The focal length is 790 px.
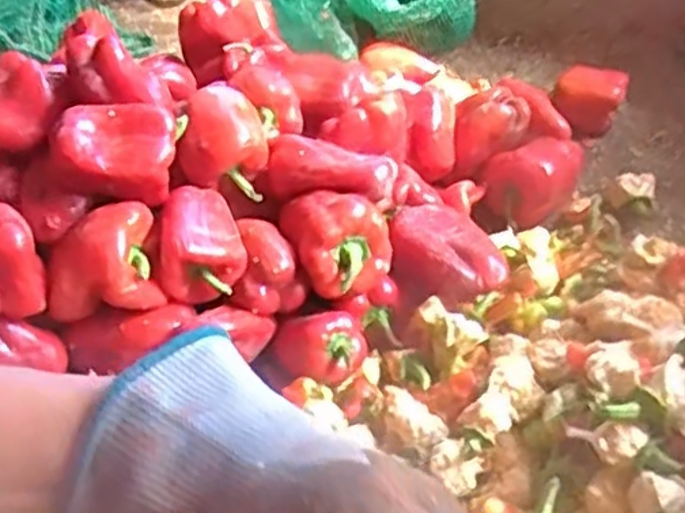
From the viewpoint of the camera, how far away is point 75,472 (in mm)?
241

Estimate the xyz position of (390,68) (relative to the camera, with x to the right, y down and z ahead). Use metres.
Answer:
(0.050, -0.199, 0.842)

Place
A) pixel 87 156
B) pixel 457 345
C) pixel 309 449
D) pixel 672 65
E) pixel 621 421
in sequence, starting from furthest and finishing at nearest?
pixel 672 65
pixel 457 345
pixel 87 156
pixel 621 421
pixel 309 449

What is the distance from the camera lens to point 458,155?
76.7 centimetres

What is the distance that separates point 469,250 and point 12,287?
36.8cm

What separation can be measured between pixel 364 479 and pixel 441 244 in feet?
1.521

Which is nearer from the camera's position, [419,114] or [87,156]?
[87,156]

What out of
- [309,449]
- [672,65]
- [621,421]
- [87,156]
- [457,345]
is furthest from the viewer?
[672,65]

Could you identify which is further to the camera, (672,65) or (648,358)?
(672,65)

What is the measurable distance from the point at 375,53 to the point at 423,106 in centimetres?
14.7

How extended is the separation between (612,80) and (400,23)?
0.728ft

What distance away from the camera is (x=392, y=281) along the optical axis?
0.680 metres

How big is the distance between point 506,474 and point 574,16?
0.596m

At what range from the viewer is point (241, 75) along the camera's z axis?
0.708 m

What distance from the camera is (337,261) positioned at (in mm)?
638

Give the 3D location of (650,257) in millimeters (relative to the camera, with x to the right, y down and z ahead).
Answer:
(244, 1, 644)

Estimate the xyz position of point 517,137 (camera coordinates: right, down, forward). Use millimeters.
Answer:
(167, -114, 773)

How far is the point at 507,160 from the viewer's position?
2.486ft

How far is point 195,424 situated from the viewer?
0.236 m

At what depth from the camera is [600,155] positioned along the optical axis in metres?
0.844

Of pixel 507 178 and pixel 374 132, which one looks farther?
pixel 507 178

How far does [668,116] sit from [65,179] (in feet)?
2.085

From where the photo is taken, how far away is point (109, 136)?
0.589 metres
